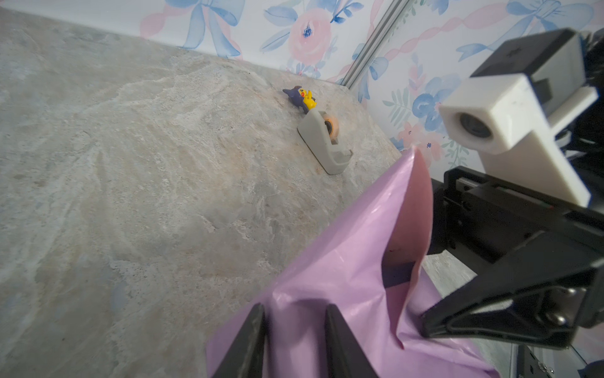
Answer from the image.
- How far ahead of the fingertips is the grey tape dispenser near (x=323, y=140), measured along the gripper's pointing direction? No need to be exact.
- 0.33 m.
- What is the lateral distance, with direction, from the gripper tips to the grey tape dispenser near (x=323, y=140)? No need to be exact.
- Right 0.05 m.
